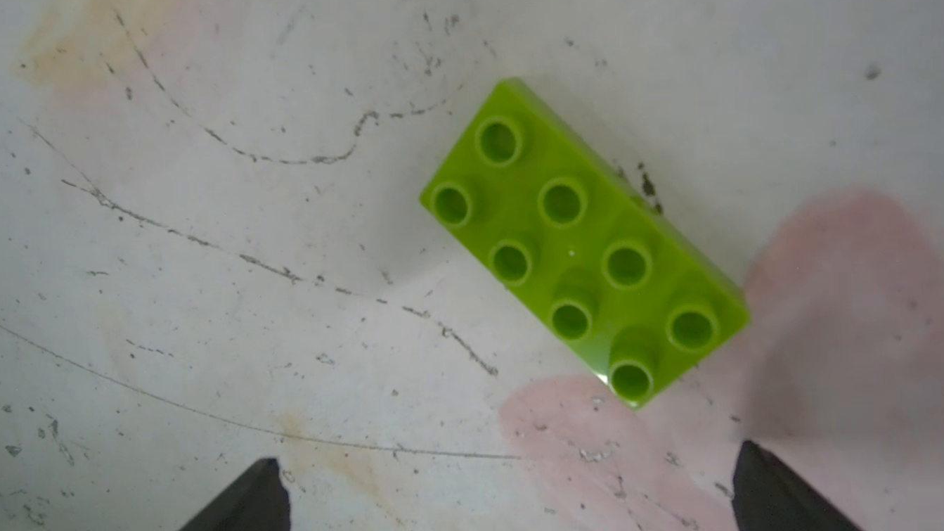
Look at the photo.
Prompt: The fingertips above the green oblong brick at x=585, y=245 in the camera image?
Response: No.

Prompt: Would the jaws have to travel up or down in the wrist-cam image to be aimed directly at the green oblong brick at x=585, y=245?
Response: Up.

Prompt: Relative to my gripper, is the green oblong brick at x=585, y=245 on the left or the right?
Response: Right.

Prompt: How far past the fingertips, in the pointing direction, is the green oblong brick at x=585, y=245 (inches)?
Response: About 0.7 inches.

